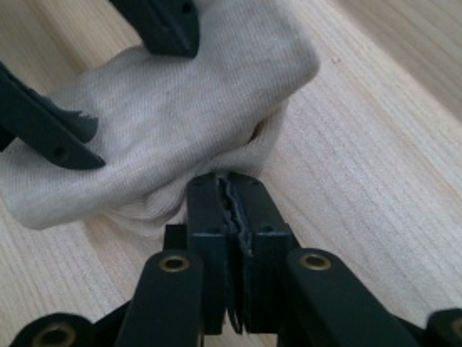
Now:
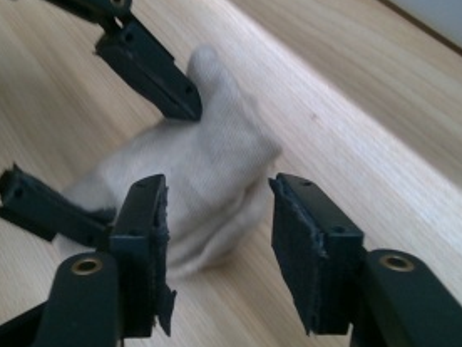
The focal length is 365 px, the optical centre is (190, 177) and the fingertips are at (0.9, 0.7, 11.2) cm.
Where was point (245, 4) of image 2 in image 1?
out of view
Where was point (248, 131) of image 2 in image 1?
[280, 35]
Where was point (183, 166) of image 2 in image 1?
[183, 89]
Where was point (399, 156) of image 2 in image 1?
[431, 115]
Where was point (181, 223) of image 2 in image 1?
[175, 160]
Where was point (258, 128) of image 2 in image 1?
[295, 30]
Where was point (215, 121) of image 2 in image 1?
[229, 24]
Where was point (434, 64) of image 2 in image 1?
out of view
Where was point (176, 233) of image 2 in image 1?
[165, 174]
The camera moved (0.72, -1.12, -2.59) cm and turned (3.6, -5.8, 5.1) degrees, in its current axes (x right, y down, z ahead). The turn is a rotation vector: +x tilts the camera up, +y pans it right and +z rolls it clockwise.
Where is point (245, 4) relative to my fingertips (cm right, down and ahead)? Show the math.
Match in image 1: out of view, so can't triangulate
Depth by eye ≈ 17.7 cm
Right of the camera = (x − centre x) × depth ÷ focal length = (245 − 190) × 17.7 ÷ 365 = 2.7 cm
Down from the camera = (y − centre y) × depth ÷ focal length = (4 − 177) × 17.7 ÷ 365 = -8.4 cm
From the fingertips = (right, down, depth) − fingertips = (2.7, -8.4, 17.7) − (0.9, 0.7, 11.2) = (1.8, -9.1, 6.5) cm
Would closing now pinch that exact spot? no
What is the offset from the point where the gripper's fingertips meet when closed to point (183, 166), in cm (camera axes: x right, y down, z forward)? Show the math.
Match in image 1: (183, 89)
Lens distortion: small
Without the rotation = (183, 89) rotated by (-3.6, 5.8, -5.1) degrees = (213, 112)
Parallax in y = 112 − 166 = -54 px
Pixels from centre = 112 − 177 = -65 px
Depth = (focal length × move down − pixels from centre × move ahead) ÷ parallax = (365 × (-1.12) − (-65) × (-2.59)) ÷ (-54) = (-408.8 − 168.35) ÷ (-54) = -577.15 ÷ (-54) = 10.7 cm
Right of the camera = (x − centre x) × depth ÷ focal length = (183 − 190) × 10.7 ÷ 365 = -0.2 cm
Down from the camera = (y − centre y) × depth ÷ focal length = (166 − 177) × 10.7 ÷ 365 = -0.3 cm
From the fingertips = (right, down, depth) − fingertips = (-0.2, -0.3, 10.7) − (0.9, 0.7, 11.2) = (-1.1, -1.0, -0.5) cm
Would closing now pinch that exact spot? maybe
